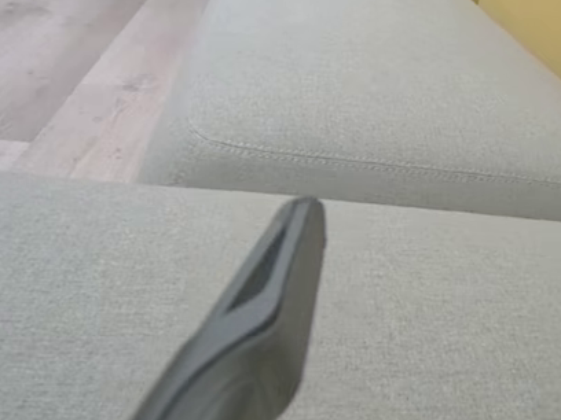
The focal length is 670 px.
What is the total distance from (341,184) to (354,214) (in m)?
0.169

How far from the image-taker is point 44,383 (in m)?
0.311

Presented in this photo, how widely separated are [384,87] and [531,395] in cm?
48.5

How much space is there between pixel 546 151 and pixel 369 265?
1.229ft

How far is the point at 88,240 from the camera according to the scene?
1.356 feet

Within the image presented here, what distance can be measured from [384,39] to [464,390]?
680 millimetres

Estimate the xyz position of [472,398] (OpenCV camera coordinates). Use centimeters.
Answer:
(8.9, 8.9, 31.0)

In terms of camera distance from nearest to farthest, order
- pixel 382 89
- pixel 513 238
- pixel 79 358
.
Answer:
1. pixel 79 358
2. pixel 513 238
3. pixel 382 89

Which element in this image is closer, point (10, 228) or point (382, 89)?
point (10, 228)

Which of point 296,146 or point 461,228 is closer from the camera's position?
point 461,228

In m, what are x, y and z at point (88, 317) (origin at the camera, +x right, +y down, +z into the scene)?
(-0.086, 0.050, 0.350)

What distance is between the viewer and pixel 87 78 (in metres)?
1.630

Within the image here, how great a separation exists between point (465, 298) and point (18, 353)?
0.220m

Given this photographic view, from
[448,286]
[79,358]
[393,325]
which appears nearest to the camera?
[79,358]

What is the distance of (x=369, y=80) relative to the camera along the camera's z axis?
0.749m

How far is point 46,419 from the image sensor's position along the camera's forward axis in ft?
0.966

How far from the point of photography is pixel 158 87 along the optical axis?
5.390ft

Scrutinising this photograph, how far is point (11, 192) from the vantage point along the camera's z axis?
468 millimetres

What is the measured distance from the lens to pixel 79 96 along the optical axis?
5.050 feet

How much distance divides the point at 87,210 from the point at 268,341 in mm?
384

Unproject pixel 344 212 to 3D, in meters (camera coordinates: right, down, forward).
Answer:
(0.045, 0.001, 0.480)

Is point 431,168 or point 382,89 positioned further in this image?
point 382,89

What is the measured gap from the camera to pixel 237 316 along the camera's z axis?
8.8 cm
